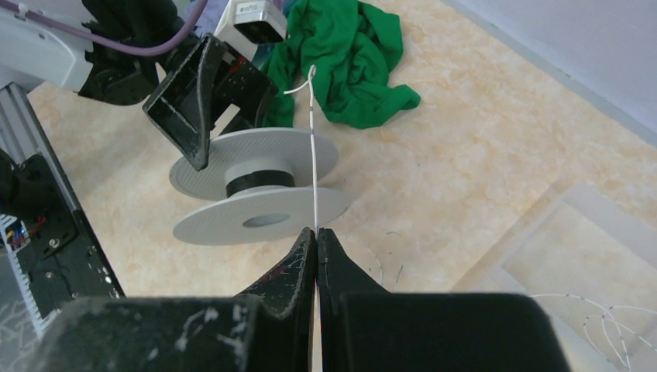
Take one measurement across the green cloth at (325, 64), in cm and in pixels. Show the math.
Physical span ≈ 21.8 cm
Edge pixels: (265, 64), (397, 64)
Span in pixels = 397 − 265 = 132 px
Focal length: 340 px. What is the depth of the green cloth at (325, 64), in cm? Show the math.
Depth = focal length × physical span / span in pixels = 340 × 21.8 / 132 = 56.2 cm
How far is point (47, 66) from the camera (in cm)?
33.6
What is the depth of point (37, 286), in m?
0.517
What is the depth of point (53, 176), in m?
0.588
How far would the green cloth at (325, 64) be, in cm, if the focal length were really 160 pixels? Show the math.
Depth = focal length × physical span / span in pixels = 160 × 21.8 / 132 = 26.4 cm
